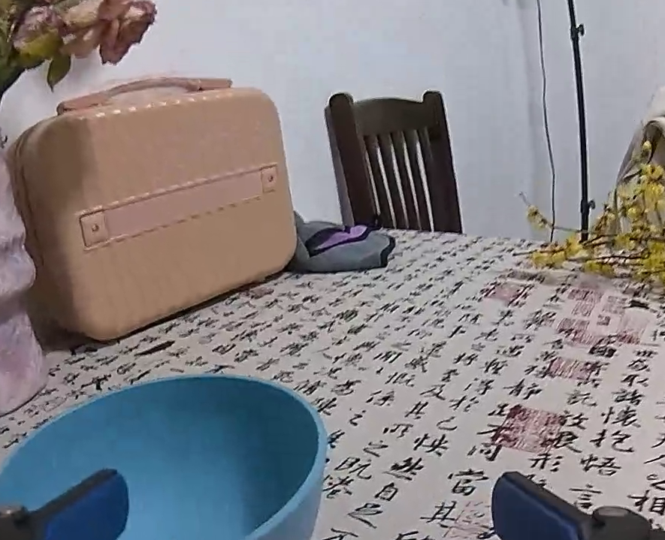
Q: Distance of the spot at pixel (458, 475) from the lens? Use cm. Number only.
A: 29.4
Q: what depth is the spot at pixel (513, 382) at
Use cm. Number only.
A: 38.8
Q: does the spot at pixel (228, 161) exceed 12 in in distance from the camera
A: yes
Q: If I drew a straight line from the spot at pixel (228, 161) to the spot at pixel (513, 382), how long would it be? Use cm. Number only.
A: 39.5
